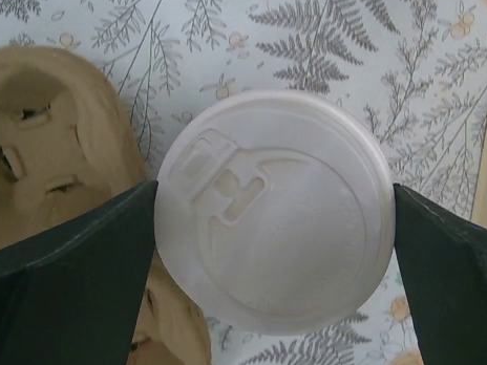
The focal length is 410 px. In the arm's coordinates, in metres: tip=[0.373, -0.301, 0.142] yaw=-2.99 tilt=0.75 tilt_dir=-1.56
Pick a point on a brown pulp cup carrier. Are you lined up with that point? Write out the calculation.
Brown pulp cup carrier: at (46, 150)
Where the gripper would land if lowered straight down: (275, 194)
Error right in the image ≈ -0.118 m
Error up in the image ≈ 0.004 m
Image right, in the arm's axes = (cos(yaw), sin(yaw)) = (cos(-2.99), sin(-2.99)) = (-0.989, -0.151)
Image up, in the arm's axes = (-sin(yaw), cos(yaw)) = (0.151, -0.989)
Move = error right * image right + error up * image up = -0.118 * (-0.989, -0.151) + 0.004 * (0.151, -0.989) = (0.117, 0.014) m
Target = tip + move = (0.373, -0.301) + (0.117, 0.014) = (0.490, -0.287) m
Distance to move = sqrt(0.117^2 + 0.014^2) = 0.118 m
Lined up (within 0.02 m)? 0.118 >= 0.02, so no
